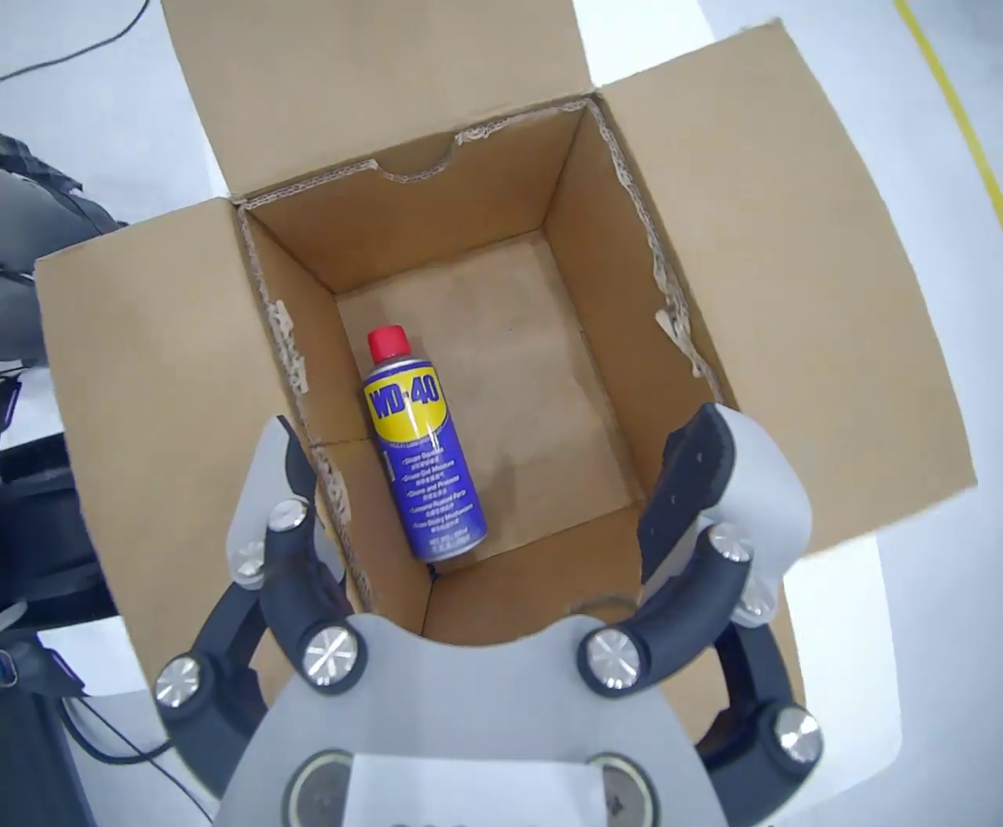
Looking through the camera, the box is about 20.8cm away.
Looking through the camera, the can is about 29.2cm away.
The estimated distance from the box at column 744, row 272 to the can at column 418, row 439 is 24.5cm.
The true length of the can, not its pixel size, is 19.4cm.
The physical width of the can comes out to 6.1cm.
